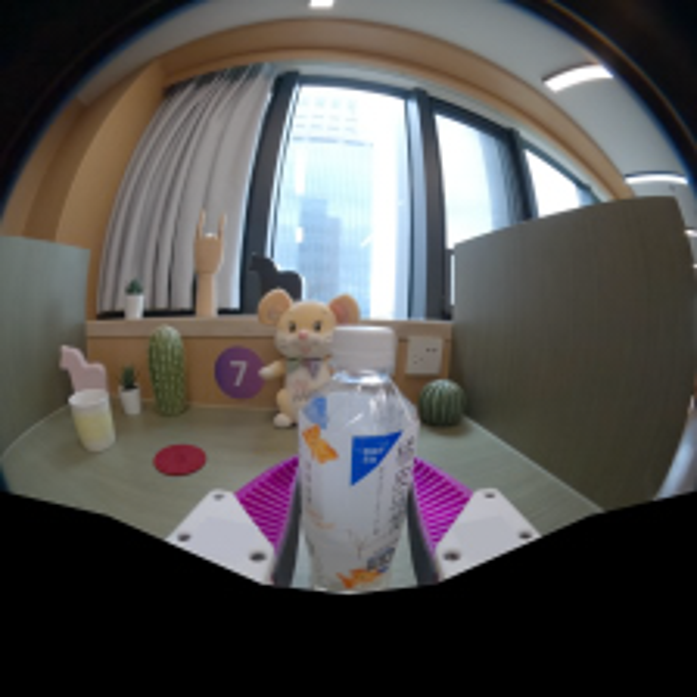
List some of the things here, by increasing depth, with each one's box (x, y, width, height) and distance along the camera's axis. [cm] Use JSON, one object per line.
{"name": "red round coaster", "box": [152, 445, 53, 31], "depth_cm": 32.1}
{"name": "small potted plant", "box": [118, 364, 22, 50], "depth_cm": 42.0}
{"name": "tall green cactus", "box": [149, 324, 38, 93], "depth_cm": 44.9}
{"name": "mouse plush toy", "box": [258, 289, 103, 137], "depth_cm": 46.2}
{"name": "round green cactus", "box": [420, 380, 47, 46], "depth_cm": 49.4}
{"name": "small potted plant", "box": [124, 280, 19, 40], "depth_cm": 49.9}
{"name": "wooden hand model", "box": [196, 212, 31, 105], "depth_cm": 58.6}
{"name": "white wall socket", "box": [405, 336, 37, 41], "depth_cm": 61.7}

